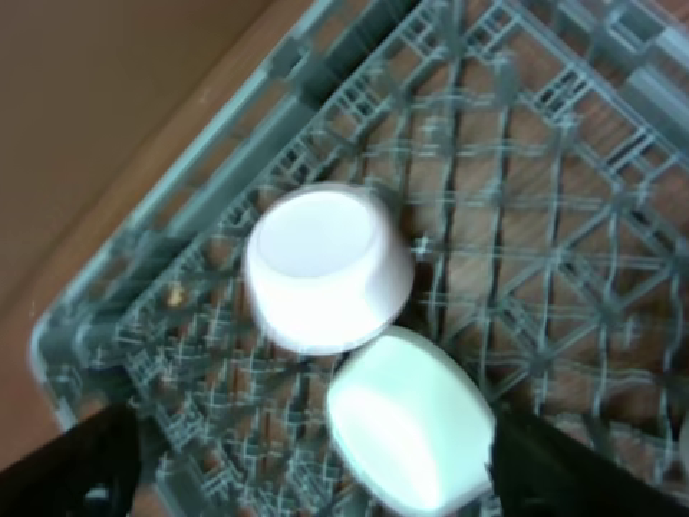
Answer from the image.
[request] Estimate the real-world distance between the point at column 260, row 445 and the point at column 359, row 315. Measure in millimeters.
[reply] 205 millimeters
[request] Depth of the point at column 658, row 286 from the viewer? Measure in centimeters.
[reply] 31.7 centimeters
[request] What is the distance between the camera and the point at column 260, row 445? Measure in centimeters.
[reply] 42.0 centimeters
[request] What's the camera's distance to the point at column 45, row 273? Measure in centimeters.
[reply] 52.6 centimeters
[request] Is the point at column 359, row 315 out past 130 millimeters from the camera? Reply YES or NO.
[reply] YES
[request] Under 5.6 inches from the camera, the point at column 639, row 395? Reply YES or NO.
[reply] NO
